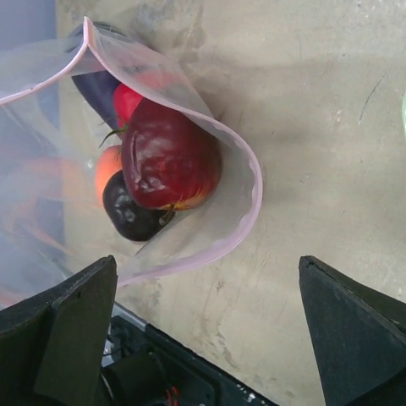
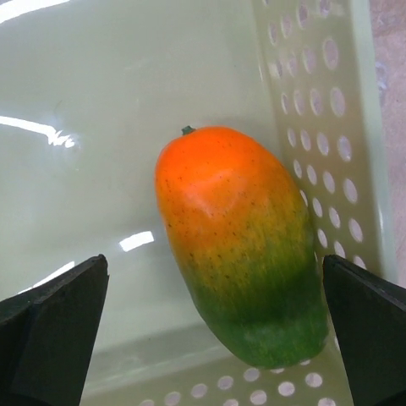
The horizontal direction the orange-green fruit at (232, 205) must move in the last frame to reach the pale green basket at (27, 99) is left.
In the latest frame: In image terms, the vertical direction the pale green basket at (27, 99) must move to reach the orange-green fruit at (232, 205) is down.
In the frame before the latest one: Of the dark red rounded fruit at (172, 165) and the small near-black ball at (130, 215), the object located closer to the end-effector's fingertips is the dark red rounded fruit.
